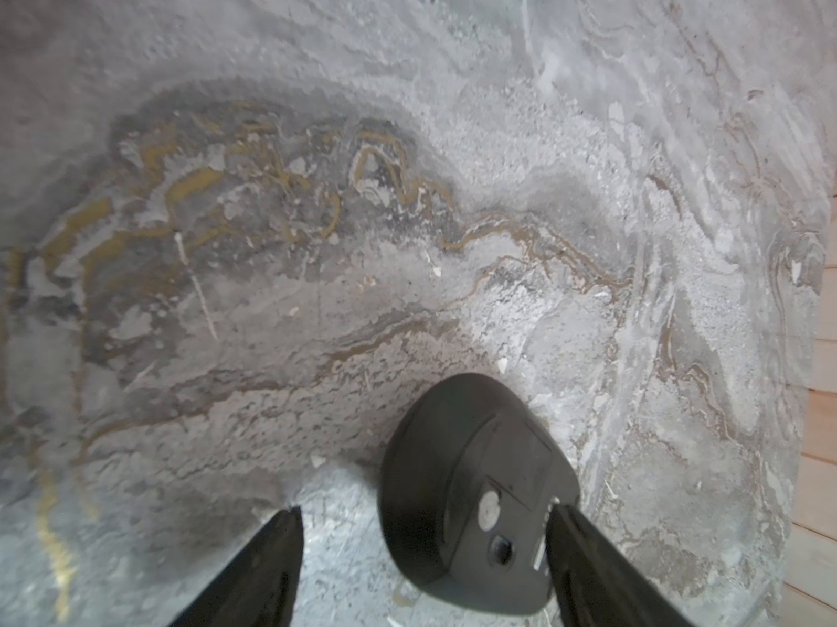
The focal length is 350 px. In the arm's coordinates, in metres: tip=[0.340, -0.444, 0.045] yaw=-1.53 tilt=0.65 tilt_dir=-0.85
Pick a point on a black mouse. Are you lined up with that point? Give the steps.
Black mouse: at (475, 488)
Going straight down, the gripper lands at: (426, 519)
Error right in the image ≈ 0.014 m
Error up in the image ≈ 0.005 m
Image right, in the arm's axes = (cos(yaw), sin(yaw)) = (cos(-1.53), sin(-1.53)) = (0.041, -0.999)
Image up, in the arm's axes = (-sin(yaw), cos(yaw)) = (0.999, 0.041)
Move = error right × image right + error up × image up = 0.014 × (0.041, -0.999) + 0.005 × (0.999, 0.041) = (0.006, -0.014) m
Goal = tip + move = (0.340, -0.444) + (0.006, -0.014) = (0.346, -0.458) m
Distance to move = √(0.006² + (-0.014)²) = 0.015 m
Lined up (within 0.02 m)? 0.015 < 0.02, so yes
